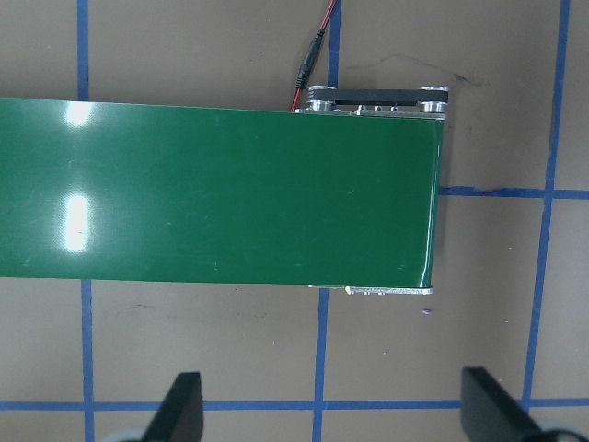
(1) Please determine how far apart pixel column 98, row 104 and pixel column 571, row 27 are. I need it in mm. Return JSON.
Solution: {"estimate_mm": 465}
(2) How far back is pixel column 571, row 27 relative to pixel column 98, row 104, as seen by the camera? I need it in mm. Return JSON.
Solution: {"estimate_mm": 84}
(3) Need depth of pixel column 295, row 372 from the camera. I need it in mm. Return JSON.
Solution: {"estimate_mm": 459}
